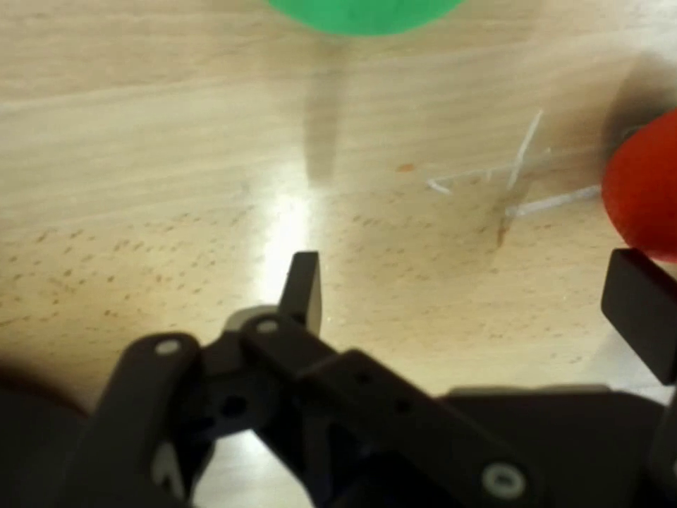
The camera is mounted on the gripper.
Is it the case that the spot at pixel (328, 388) lies farther from the camera than the spot at pixel (618, 319)? True or false?
False.
Distance between the spot at pixel (525, 334) and the spot at pixel (364, 178) please
Measure in centimeters. Leave out the unit.
10.4
What's the distance to the spot at pixel (364, 178) from the camera position? Measure in centimeters. Leave out the unit.
16.5
What's the depth to the spot at pixel (343, 370)? Measure in centimeters. Leave out the unit.
9.1
How far is the spot at pixel (324, 214) from the spot at pixel (285, 197)? Measure in centimeters. Leave out the unit.
1.4
State how much farther from the camera the spot at pixel (525, 334) is than the spot at pixel (285, 197). Measure in centimeters. Leave out the unit.
4.4
From where this photo was taken, how far away is the spot at pixel (324, 214)? Measure in centimeters. Leave out the unit.
17.4
